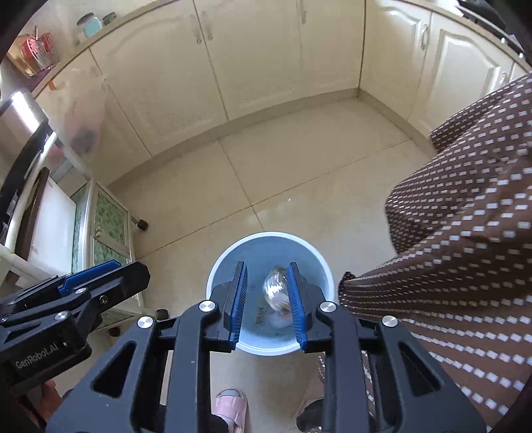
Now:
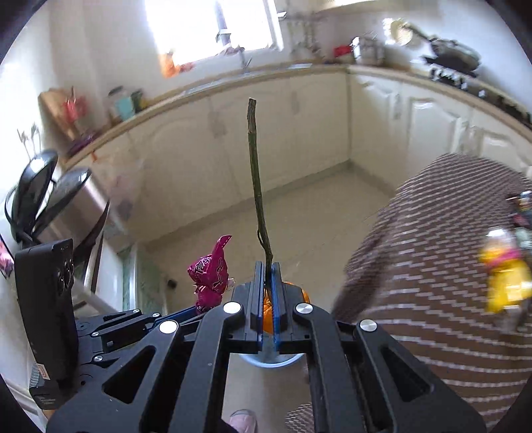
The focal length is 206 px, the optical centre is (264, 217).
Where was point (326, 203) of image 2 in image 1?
[333, 129]
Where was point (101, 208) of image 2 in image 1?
[30, 131]
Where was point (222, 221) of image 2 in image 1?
[204, 146]
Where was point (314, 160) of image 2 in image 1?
[319, 79]
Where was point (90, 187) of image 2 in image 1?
[19, 105]
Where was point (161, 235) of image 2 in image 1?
[131, 169]
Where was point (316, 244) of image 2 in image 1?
[322, 174]
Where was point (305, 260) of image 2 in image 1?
[309, 192]
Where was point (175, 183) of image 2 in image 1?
[146, 101]
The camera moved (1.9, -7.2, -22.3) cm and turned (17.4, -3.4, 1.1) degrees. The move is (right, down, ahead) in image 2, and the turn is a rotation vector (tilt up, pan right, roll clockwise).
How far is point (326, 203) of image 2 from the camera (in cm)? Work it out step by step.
Same point in image 1: (333, 129)
Lens distortion: too large to triangulate
Depth ≈ 124.2 cm
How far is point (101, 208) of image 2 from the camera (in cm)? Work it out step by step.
Same point in image 1: (30, 131)
Lens distortion: too large to triangulate
Depth ≈ 44.6 cm
